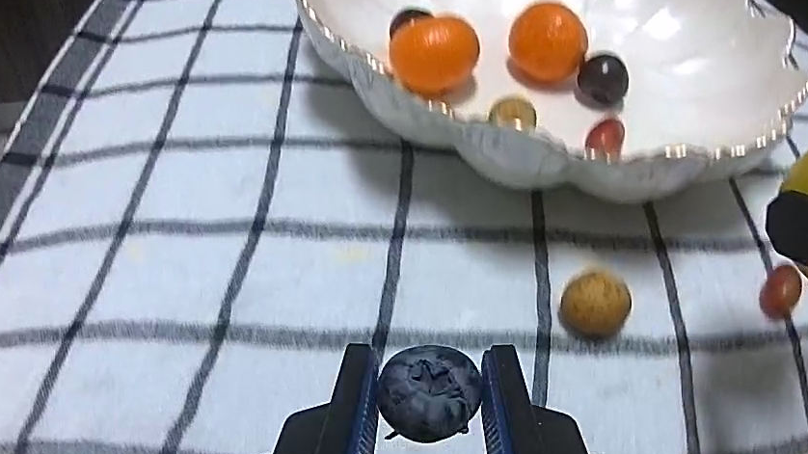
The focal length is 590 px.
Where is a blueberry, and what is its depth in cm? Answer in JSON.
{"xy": [427, 385], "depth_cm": 11.1}
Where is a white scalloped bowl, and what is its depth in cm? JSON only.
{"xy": [716, 85], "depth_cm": 32.2}
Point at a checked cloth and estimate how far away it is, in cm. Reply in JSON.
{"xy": [197, 215], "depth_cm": 24.7}
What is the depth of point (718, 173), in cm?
24.1
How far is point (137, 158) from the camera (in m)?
0.265
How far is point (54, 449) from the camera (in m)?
0.167
